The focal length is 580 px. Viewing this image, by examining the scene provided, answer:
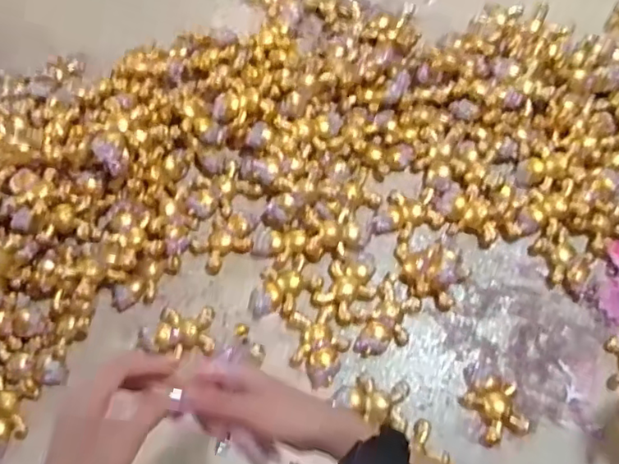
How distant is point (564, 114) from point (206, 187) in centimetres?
61.7

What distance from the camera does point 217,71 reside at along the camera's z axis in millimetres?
988

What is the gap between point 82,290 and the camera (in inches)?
33.56

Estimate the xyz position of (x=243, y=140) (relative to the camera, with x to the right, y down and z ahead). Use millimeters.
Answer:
(-109, -150, 964)

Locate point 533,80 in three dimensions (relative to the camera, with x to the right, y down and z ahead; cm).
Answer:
(38.8, -26.3, 100.8)

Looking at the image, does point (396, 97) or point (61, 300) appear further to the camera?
point (396, 97)

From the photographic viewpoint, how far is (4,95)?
99.5cm

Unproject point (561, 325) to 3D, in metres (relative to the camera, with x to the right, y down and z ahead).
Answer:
(0.384, 0.143, 0.883)

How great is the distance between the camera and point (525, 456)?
0.809 metres

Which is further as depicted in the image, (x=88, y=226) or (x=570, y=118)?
(x=570, y=118)

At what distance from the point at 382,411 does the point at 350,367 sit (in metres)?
0.082

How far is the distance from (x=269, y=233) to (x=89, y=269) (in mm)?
274

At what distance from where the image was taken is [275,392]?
48.1 cm

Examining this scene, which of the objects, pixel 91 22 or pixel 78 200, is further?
pixel 91 22

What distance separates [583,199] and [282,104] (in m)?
0.509

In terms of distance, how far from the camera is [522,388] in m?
0.856

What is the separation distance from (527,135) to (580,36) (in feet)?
0.831

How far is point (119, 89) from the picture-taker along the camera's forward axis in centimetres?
95.2

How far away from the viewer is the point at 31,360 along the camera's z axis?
83.9 centimetres

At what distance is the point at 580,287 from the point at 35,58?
40.81 inches

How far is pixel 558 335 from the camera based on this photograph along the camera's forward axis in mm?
879

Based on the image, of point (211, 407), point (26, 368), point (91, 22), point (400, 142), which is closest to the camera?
point (211, 407)

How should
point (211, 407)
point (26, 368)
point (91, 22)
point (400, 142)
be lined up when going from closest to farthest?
1. point (211, 407)
2. point (26, 368)
3. point (400, 142)
4. point (91, 22)
